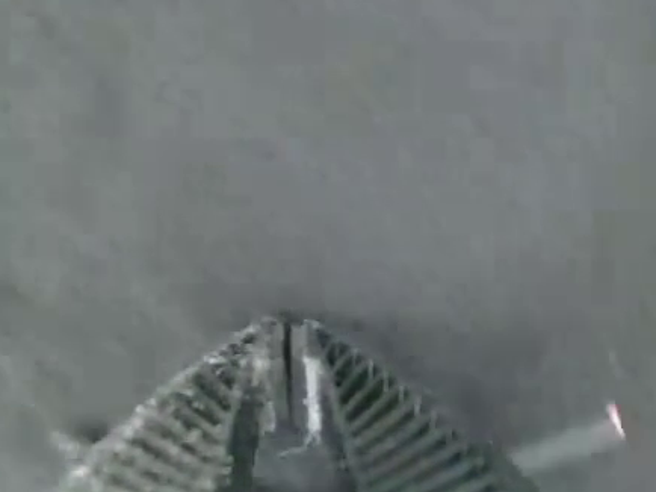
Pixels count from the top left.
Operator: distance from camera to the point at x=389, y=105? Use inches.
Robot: 5.1 in.
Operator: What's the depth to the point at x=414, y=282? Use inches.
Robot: 5.4 in.
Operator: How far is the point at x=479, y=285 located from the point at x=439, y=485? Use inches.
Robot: 2.2 in.
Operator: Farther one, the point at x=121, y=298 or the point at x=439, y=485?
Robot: The point at x=121, y=298.
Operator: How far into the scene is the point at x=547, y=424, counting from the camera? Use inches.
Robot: 5.7 in.
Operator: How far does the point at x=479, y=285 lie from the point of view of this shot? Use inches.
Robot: 5.4 in.
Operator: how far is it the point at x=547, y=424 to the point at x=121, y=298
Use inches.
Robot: 3.6 in.
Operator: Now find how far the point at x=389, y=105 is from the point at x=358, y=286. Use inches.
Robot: 1.4 in.
